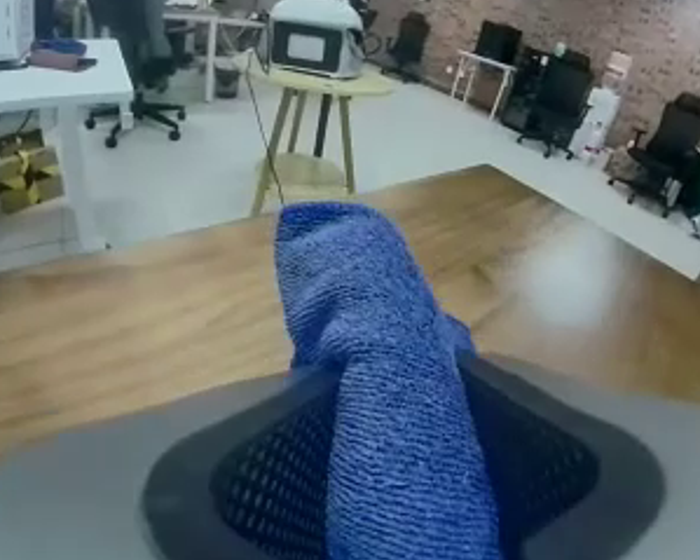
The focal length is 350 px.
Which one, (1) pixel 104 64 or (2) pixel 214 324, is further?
(1) pixel 104 64

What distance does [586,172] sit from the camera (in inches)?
121.68

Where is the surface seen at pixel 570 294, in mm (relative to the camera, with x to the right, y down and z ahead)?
(232, 25, 342)

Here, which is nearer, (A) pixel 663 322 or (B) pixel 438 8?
(A) pixel 663 322

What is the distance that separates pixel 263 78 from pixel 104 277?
0.906m

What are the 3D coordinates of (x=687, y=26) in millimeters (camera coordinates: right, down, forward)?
(3562, -2452, 2074)

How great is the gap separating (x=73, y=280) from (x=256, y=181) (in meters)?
1.684

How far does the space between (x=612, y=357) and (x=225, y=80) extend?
3244 mm

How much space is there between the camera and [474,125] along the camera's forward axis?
3528mm

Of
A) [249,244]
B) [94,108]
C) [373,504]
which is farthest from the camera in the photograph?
[94,108]

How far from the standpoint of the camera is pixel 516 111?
3.686m

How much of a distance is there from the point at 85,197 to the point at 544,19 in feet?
15.851

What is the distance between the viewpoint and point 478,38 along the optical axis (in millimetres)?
3641

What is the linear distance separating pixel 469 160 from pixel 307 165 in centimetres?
168.3

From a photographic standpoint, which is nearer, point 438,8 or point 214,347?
point 214,347

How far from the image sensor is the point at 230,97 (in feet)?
8.903

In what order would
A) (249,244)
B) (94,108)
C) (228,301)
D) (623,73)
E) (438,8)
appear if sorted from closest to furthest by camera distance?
(228,301) → (249,244) → (94,108) → (623,73) → (438,8)

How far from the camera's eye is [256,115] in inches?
97.90

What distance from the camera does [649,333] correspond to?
30.7 centimetres

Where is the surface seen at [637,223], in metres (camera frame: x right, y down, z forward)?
(2.400, -0.348, 2.389)

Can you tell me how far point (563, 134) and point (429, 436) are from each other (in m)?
4.273

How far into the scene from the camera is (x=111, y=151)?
175.2 centimetres

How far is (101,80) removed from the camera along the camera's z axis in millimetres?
536
